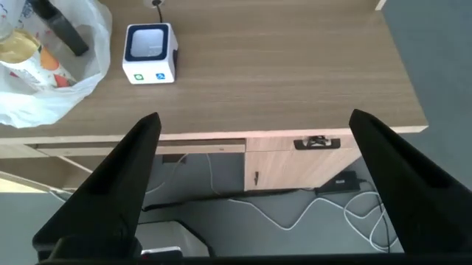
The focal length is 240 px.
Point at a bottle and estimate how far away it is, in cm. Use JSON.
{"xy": [26, 57], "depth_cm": 39.7}
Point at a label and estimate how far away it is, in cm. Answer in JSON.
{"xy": [41, 71], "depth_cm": 42.2}
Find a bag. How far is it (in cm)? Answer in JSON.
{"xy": [32, 107], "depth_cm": 41.5}
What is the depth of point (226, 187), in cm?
107.2
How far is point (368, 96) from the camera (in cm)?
48.2
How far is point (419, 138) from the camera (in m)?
1.217
